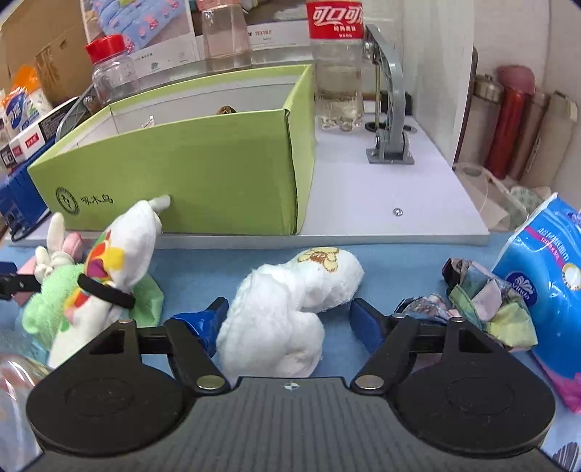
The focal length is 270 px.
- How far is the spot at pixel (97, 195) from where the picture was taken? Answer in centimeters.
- About 18.6 cm.
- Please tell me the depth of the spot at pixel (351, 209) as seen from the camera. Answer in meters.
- That's 0.208 m.
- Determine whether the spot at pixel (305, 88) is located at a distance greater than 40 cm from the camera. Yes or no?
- No
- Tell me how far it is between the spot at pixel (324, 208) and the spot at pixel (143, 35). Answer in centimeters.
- Around 42.0 cm.
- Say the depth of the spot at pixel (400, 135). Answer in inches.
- About 8.9 in from the camera.
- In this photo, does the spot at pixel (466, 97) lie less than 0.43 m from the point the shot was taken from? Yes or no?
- Yes
